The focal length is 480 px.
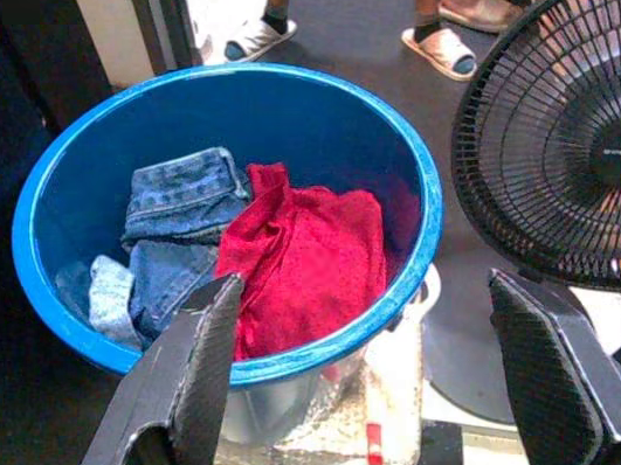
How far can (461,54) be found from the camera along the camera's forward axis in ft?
4.360

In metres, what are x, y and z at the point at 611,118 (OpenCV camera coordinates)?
(0.278, -0.105, 0.450)

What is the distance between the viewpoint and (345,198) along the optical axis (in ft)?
1.592

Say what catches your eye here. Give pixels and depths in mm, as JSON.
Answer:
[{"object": "red cloth", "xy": [306, 252], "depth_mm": 469}]

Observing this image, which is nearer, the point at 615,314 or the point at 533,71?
the point at 533,71

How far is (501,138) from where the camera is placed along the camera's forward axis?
0.491 meters

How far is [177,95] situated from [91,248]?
161 mm

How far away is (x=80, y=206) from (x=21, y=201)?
60 mm

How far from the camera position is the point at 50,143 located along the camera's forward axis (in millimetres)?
404

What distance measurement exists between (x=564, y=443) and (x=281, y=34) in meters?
1.503

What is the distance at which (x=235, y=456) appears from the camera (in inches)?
21.30

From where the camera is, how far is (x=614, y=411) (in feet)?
0.226

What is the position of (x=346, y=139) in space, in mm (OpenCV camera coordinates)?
(35, -89, 468)

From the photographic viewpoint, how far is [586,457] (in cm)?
7.1

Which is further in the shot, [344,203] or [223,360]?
[344,203]

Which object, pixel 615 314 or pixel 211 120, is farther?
pixel 615 314

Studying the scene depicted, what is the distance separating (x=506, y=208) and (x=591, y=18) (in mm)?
202

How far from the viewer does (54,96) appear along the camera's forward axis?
0.420 metres
